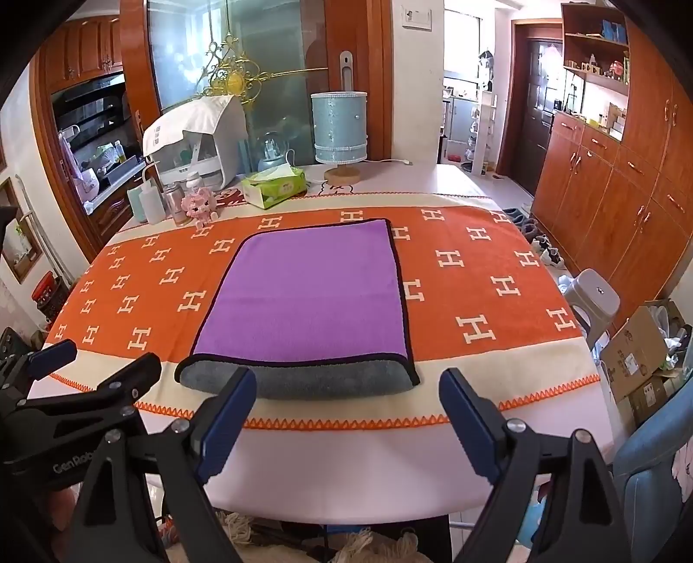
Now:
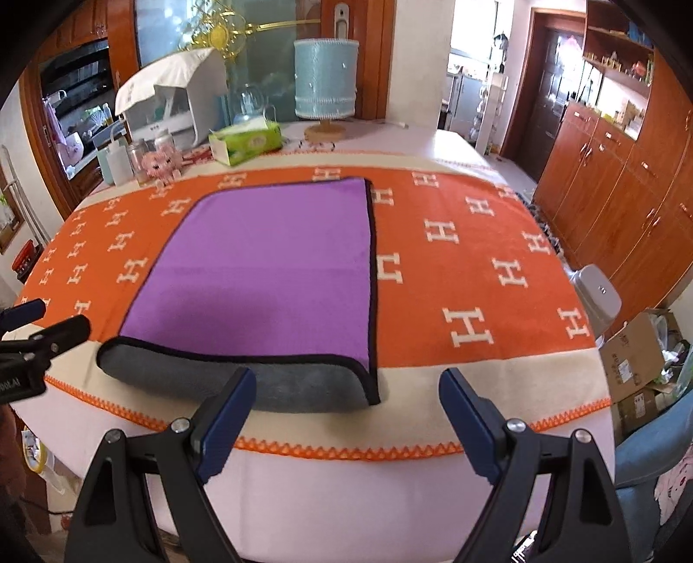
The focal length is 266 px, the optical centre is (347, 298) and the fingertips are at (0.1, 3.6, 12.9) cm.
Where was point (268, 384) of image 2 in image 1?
[338, 378]
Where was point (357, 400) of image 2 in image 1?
[405, 383]
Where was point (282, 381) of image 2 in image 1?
[348, 375]
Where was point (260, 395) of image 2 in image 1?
[333, 388]
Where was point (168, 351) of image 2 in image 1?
[250, 363]
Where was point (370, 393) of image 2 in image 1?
[413, 377]
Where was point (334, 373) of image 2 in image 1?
[386, 366]
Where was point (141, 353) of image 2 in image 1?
[223, 366]
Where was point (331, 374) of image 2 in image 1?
[384, 367]
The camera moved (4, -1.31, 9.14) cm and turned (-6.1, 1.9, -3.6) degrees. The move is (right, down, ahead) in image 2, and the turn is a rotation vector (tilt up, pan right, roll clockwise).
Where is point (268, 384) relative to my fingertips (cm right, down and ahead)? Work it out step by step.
Match in image 1: (338, 378)
Lens distortion: too large to triangulate
Depth ≈ 20.0 cm
Right of the camera ≈ -6.4 cm
Down from the camera ≈ 7.0 cm
Offset = (right, down, depth) - fingertips = (-6.4, 7.0, 20.0) - (0.1, 3.6, 12.9) = (-6.5, 3.4, 7.1) cm
Would closing now pinch that exact spot? no
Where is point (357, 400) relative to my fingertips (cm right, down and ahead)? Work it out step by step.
Match in image 1: (405, 383)
Lens distortion: small
Corrected for the turn = (405, 383) rotated by (6.1, -1.9, 3.6) degrees = (390, 355)
Parallax in y = 355 - 400 = -45 px
Pixels from centre = 355 - 298 = 57 px
Depth = (focal length · move down - pixels from centre · move ahead) / parallax = (266 · (-1.31) - 57 · 9.14) / (-45) = (-348.46 - 520.98) / (-45) = -869.44 / (-45) = 19.3 cm
Right of the camera ≈ 0.8 cm
Down from the camera ≈ 7.8 cm
Offset = (right, down, depth) - fingertips = (0.8, 7.8, 19.3) - (0.1, 3.6, 12.9) = (0.7, 4.2, 6.4) cm
Would closing now pinch that exact spot? no
